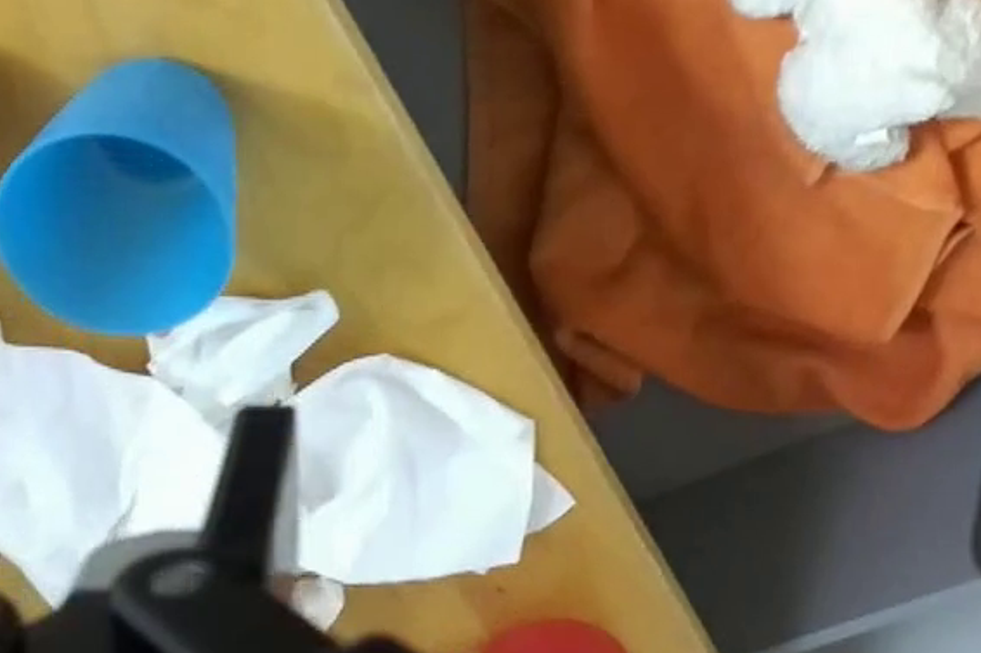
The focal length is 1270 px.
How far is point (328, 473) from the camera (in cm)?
52.8
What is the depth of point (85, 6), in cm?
44.7
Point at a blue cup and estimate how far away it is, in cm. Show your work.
Location: (118, 187)
Edge pixels: (113, 66), (113, 333)
Span in pixels = 333 - 66 = 267 px
Real span ≈ 9.0 cm
Depth = focal length · real span / span in pixels = 1270 · 9.0 / 267 = 42.8 cm
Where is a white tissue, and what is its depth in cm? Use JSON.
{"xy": [87, 444], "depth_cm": 53.2}
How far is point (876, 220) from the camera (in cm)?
69.2
